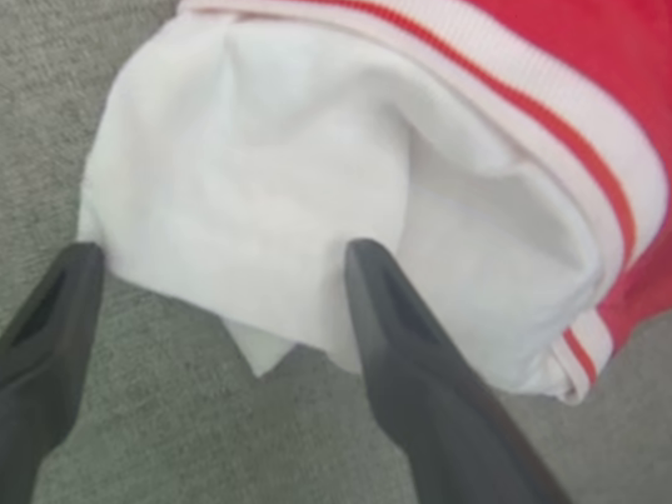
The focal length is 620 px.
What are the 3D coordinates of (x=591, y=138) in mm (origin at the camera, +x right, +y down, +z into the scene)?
(40, -18, 102)

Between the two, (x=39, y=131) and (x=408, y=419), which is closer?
(x=408, y=419)

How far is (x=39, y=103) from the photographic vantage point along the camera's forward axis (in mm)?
115

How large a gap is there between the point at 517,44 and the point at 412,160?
0.025 m

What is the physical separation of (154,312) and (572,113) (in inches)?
3.40

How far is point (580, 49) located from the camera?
0.105m

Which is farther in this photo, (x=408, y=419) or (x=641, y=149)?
(x=641, y=149)

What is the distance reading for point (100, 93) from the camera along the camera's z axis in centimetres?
12.0

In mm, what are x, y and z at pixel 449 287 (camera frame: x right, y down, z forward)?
(20, 6, 117)

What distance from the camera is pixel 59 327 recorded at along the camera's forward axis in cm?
7.8

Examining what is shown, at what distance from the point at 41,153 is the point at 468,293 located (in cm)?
8.7

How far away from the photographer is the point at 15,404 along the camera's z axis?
0.225ft

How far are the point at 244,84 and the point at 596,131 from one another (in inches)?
2.29

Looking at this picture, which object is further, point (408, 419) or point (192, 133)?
point (192, 133)

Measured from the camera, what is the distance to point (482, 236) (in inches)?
4.43

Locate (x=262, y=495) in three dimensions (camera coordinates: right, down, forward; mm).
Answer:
(-17, 54, 138)

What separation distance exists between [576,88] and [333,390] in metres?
0.081

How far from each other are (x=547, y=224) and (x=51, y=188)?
0.303ft

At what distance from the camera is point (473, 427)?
7.4 centimetres

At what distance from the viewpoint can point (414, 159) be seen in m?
0.111

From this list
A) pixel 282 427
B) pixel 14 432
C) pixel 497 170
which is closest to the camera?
pixel 14 432

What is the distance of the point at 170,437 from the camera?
12.8 cm

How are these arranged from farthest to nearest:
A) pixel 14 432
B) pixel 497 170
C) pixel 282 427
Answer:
pixel 282 427, pixel 497 170, pixel 14 432
